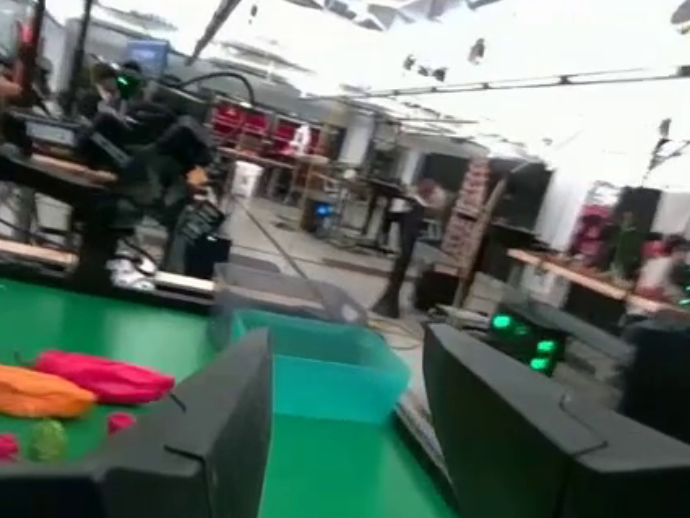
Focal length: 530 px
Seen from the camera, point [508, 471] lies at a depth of 0.08 meters.
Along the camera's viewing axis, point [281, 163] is 5.01 meters out.
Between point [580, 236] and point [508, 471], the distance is 4.14 meters.
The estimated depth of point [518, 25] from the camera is 4.68 meters.
